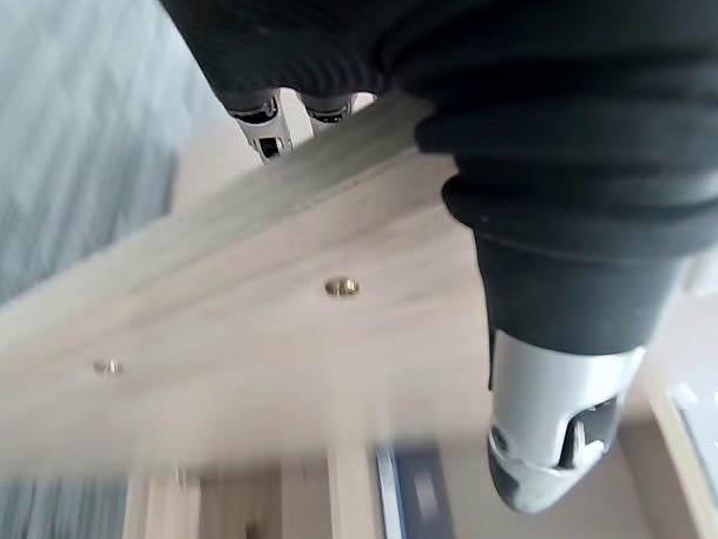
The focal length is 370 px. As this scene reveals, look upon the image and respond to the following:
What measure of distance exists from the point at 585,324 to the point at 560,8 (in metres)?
0.047

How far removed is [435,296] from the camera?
14.3 cm

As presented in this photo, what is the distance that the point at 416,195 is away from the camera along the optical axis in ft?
0.330

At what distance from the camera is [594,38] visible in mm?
47

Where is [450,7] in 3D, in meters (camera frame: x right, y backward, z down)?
(0.013, -0.055, -0.037)

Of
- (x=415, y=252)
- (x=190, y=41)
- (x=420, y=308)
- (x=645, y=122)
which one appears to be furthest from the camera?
(x=420, y=308)

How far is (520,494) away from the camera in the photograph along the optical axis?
8.8 centimetres

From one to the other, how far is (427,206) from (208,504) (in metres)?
0.791

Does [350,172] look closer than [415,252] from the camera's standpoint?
Yes

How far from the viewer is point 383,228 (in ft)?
0.368

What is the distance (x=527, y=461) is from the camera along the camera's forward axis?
3.07 inches

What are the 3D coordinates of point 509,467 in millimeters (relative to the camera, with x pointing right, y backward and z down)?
(35, -82, 46)

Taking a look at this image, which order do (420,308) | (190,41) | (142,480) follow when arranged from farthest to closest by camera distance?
(142,480), (420,308), (190,41)

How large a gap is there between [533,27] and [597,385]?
60 millimetres

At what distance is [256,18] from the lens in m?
0.070

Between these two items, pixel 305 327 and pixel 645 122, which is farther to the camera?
pixel 305 327

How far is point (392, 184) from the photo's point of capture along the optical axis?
97 millimetres

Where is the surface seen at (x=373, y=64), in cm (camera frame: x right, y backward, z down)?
(0.3, -7.1, -3.8)

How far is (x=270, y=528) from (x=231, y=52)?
0.703 meters

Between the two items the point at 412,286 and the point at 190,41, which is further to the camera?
the point at 412,286

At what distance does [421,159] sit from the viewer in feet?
0.304

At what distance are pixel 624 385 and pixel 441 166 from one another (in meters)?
0.061

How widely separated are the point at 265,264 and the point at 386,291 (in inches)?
1.78
